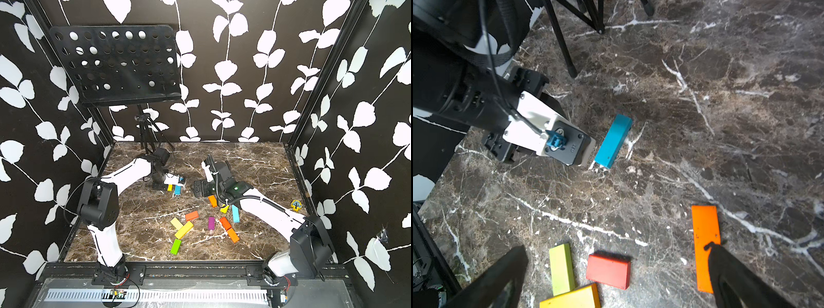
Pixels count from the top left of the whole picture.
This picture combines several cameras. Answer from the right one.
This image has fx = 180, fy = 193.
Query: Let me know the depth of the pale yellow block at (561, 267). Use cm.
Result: 27.2cm.
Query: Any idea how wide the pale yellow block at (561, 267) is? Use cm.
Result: 3.5cm.
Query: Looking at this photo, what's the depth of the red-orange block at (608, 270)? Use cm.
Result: 24.7cm.
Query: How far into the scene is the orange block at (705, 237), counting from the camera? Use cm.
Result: 21.9cm.
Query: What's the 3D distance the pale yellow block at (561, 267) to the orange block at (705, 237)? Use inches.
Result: 8.2in.
